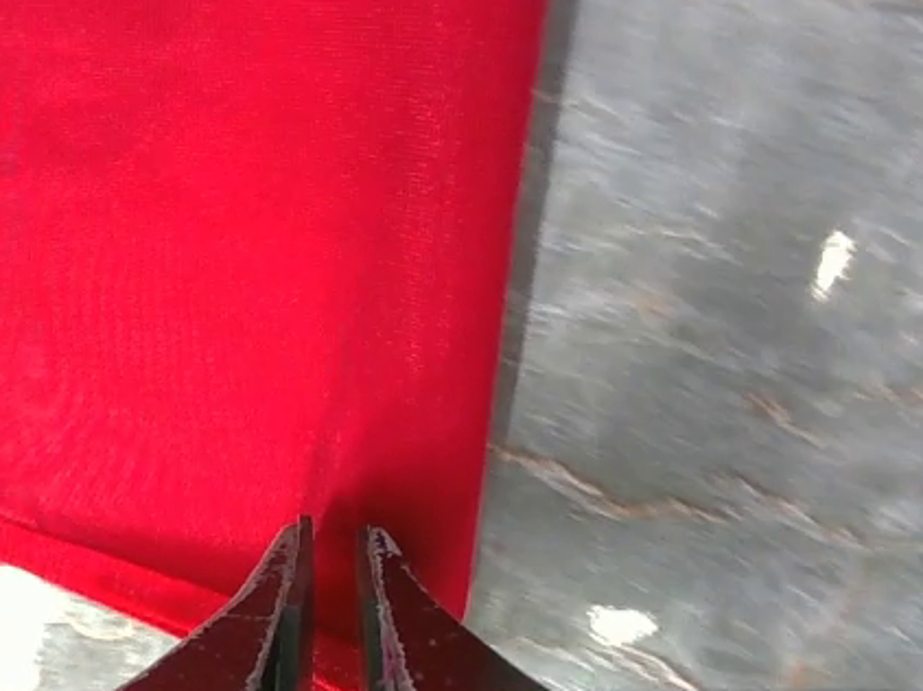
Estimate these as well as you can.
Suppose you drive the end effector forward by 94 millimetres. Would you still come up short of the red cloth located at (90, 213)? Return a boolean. false
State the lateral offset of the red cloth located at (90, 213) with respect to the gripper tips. left 44 millimetres
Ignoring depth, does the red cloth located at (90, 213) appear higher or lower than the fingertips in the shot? higher
